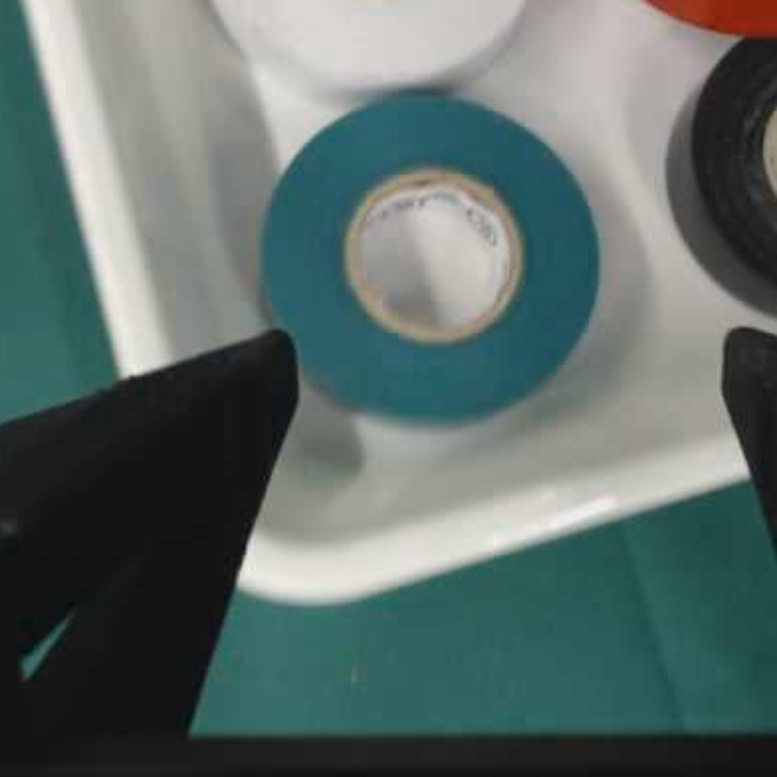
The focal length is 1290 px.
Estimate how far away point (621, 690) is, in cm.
28.2
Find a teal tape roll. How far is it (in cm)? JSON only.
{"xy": [409, 157], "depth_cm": 27.7}
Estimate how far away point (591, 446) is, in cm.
27.7
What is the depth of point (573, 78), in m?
0.306
